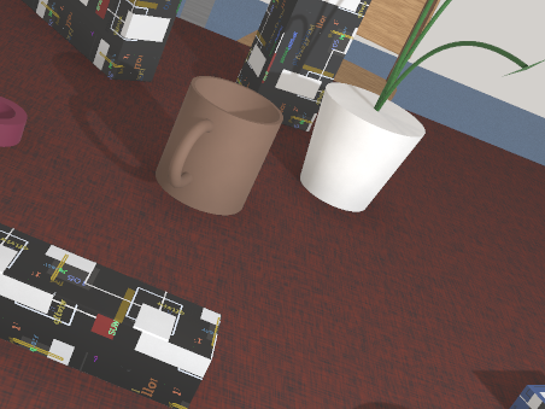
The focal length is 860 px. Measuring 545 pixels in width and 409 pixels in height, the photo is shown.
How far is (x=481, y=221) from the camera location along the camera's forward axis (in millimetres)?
937

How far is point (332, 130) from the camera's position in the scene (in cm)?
77.9

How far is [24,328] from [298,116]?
0.543 metres

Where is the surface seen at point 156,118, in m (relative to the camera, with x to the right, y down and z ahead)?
(-0.110, -0.081, 0.813)

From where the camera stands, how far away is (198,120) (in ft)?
2.174

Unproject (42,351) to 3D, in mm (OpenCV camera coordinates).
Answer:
(-124, 80, 457)

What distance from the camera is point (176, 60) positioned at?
0.985 meters

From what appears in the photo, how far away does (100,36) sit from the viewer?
33.80 inches

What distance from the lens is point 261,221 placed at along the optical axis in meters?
0.715

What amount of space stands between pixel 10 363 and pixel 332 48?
56.7 cm

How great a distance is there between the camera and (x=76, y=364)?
18.06 inches

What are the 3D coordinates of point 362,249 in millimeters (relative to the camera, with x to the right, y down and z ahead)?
(77, 39, 751)

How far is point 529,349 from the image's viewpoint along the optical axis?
2.351ft

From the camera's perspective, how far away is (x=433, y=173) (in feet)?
3.322
